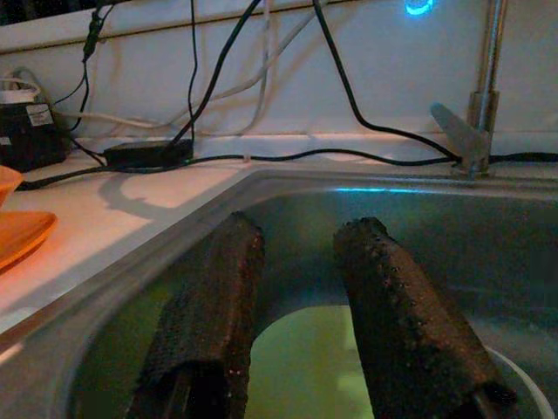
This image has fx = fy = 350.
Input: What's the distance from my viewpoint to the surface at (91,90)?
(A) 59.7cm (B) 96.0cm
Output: A
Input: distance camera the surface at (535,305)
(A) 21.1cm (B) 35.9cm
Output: B
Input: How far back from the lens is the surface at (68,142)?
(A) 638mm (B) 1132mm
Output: A
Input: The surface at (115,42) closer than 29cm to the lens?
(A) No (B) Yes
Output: A
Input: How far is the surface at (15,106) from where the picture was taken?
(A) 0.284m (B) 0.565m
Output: B
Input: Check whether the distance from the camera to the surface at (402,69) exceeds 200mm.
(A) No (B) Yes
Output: B
